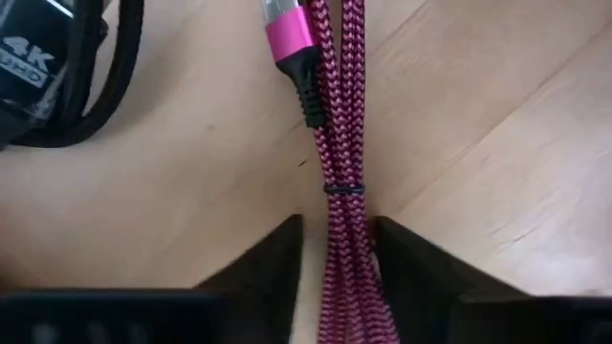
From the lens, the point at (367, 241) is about 99 millimeters away.
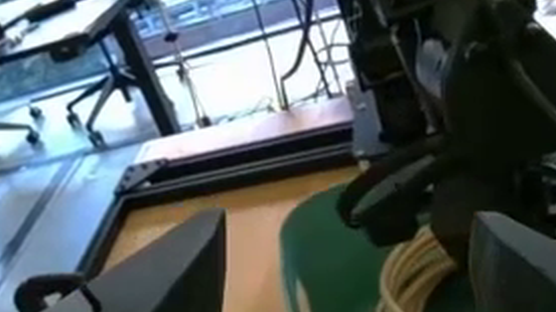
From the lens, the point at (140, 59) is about 2474 millimeters away.
